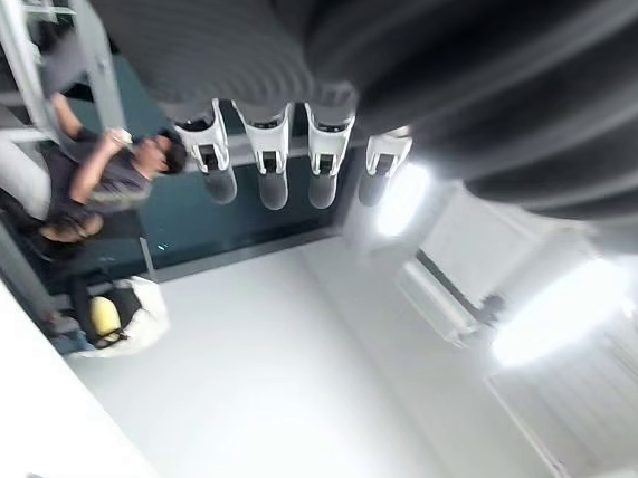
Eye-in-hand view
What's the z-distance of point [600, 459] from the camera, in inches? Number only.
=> 72.0
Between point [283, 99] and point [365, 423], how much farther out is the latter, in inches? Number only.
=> 96.7
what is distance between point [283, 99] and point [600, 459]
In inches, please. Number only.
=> 105.4
